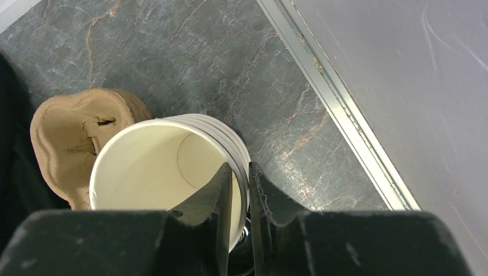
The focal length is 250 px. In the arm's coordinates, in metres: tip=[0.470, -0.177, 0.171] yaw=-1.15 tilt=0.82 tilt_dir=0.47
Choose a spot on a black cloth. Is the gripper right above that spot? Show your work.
Black cloth: at (27, 196)
Going straight down, the gripper lands at: (240, 166)
Error right in the image ≈ -0.247 m
Error up in the image ≈ -0.055 m
Image right, in the arm's axes = (cos(yaw), sin(yaw)) = (cos(-1.15), sin(-1.15)) = (0.408, -0.913)
Image up, in the arm's axes = (-sin(yaw), cos(yaw)) = (0.913, 0.408)
Move = error right · image right + error up · image up = -0.247 · (0.408, -0.913) + (-0.055) · (0.913, 0.408) = (-0.151, 0.203) m
Target = tip + move = (0.470, -0.177) + (-0.151, 0.203) = (0.319, 0.026) m
Distance to move = √((-0.151)² + 0.203²) = 0.253 m
Lined up (within 0.02 m)? 0.253 ≥ 0.02, so no
